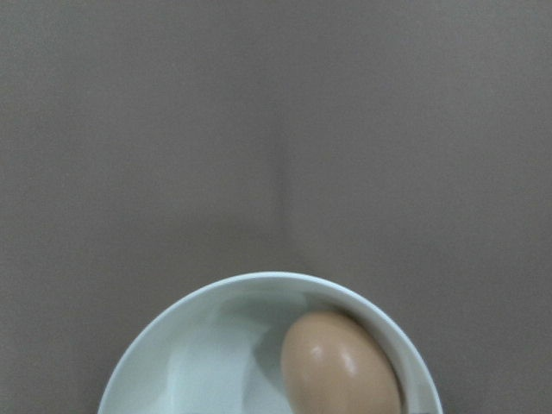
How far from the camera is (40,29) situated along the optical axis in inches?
7.54

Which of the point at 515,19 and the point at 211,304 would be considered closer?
the point at 211,304

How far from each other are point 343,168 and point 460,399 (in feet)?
0.39

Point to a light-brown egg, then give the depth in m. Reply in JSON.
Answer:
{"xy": [341, 366], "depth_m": 0.148}

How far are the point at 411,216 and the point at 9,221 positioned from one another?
187mm

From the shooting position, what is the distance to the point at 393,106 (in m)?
0.19

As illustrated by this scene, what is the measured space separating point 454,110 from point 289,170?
0.08 m

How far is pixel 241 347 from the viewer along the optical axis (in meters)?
0.18

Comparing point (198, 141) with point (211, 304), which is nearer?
point (211, 304)

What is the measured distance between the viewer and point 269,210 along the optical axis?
0.612ft

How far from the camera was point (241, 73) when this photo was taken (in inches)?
7.54

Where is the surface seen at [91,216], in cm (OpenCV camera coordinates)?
(-8.5, 0.3, 18.5)

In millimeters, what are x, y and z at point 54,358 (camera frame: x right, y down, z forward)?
(-100, 67, 180)

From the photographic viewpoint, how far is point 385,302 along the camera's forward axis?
0.18m

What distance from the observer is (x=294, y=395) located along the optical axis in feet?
0.50

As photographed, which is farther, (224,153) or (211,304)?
(224,153)

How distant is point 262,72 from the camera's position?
0.19 metres

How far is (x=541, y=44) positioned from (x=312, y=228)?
145 millimetres
